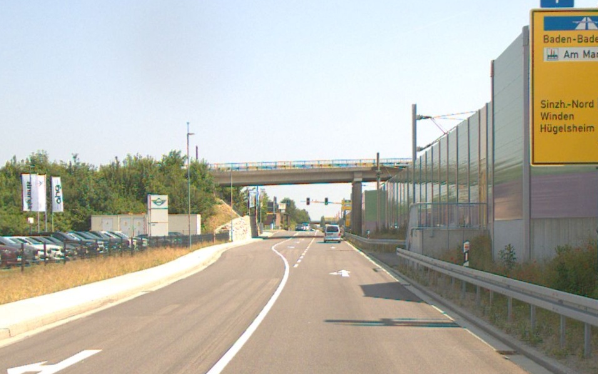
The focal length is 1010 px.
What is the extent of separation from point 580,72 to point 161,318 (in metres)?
8.95

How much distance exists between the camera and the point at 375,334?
16382 millimetres

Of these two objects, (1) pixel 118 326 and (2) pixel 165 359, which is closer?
(2) pixel 165 359

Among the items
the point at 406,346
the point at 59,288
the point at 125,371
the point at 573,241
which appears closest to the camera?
the point at 125,371

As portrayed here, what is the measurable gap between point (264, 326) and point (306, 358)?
181 inches

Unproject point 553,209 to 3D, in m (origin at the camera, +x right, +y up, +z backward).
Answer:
(6.17, -0.53, -24.24)

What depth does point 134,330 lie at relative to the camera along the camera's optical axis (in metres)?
17.5

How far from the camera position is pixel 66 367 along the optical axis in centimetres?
1274

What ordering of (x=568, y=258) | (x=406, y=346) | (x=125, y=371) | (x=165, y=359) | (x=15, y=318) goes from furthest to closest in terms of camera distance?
(x=568, y=258), (x=15, y=318), (x=406, y=346), (x=165, y=359), (x=125, y=371)

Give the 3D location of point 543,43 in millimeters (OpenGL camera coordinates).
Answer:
(4237, 2371, -17454)

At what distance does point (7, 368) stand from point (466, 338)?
6913 millimetres

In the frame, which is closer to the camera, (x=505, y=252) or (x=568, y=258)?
(x=568, y=258)

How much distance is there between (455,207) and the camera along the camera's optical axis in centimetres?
4236

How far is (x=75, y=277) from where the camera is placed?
3002 cm

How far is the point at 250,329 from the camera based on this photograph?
55.7ft

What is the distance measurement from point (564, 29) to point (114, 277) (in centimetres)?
1989

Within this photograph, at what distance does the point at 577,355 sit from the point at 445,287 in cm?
1489

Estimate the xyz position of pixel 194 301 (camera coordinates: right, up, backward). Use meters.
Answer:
(-2.52, -2.62, -24.36)

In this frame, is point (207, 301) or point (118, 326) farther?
point (207, 301)

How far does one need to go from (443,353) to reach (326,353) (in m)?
1.68

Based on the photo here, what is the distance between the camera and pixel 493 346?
1477 centimetres

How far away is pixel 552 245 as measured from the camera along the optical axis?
24.3 meters

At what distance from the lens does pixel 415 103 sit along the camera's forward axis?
7290cm
